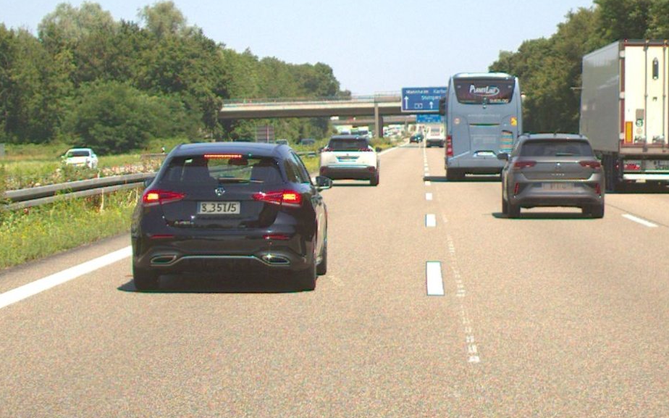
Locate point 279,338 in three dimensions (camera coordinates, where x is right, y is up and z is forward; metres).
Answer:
(-0.41, -0.96, 18.60)

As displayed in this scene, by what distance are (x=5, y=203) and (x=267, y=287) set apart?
1193 cm

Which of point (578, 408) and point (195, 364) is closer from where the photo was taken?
point (578, 408)

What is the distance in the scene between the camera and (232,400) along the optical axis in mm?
14165

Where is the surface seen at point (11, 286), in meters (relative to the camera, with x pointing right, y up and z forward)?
(-3.21, -0.76, 24.80)

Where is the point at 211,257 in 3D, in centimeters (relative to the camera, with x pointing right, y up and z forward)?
(-108, -42, 2178)

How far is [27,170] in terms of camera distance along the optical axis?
37100 mm

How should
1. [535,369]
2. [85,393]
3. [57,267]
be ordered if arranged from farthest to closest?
[57,267]
[535,369]
[85,393]

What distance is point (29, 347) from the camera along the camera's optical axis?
17.7 m

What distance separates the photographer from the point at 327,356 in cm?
1697

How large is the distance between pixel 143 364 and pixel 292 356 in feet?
3.63

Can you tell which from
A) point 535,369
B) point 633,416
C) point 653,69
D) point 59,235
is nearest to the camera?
point 633,416

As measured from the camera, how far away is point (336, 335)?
1871 cm

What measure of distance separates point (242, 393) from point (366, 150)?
58.6 m

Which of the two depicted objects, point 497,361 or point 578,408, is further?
point 497,361

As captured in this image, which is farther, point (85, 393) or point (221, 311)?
point (221, 311)

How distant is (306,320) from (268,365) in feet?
12.8

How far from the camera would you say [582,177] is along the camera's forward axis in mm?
43224

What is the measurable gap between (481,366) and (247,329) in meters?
3.50

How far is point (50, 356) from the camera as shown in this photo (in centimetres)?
1694

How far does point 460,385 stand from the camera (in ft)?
49.3

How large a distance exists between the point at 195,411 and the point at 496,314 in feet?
24.8

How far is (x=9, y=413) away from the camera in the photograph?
13530 millimetres
